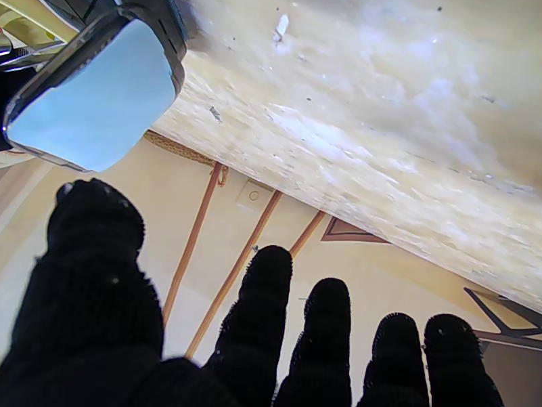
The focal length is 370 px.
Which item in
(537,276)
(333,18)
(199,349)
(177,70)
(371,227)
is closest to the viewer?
(333,18)

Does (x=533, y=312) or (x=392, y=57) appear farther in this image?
(x=533, y=312)

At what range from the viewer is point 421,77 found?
120 mm

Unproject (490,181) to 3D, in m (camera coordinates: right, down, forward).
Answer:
(0.100, -0.010, 0.163)

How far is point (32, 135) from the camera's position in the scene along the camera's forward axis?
0.133 meters

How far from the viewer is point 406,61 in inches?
4.64

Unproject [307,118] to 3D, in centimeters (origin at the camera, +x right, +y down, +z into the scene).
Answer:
(2.1, -4.6, 20.5)

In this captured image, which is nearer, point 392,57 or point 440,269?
point 392,57

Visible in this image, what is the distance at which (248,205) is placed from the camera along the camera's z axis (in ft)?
1.838

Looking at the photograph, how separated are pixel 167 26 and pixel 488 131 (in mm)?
133

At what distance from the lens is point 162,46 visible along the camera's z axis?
0.154 metres

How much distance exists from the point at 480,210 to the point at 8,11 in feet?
1.078

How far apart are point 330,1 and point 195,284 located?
18.98 inches

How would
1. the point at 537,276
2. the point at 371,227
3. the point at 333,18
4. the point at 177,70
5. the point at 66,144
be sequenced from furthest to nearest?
the point at 371,227 → the point at 537,276 → the point at 177,70 → the point at 66,144 → the point at 333,18

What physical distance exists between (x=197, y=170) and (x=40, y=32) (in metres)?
0.320

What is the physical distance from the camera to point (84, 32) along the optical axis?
0.424ft

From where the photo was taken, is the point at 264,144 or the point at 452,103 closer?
the point at 452,103

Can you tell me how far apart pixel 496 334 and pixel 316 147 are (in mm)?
372

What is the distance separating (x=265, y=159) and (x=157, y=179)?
11.32 inches

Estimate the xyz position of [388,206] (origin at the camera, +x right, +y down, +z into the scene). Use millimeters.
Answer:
(95, 2, 292)

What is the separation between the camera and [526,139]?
0.122 meters

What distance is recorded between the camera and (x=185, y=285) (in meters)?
0.543

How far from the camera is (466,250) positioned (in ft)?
0.977
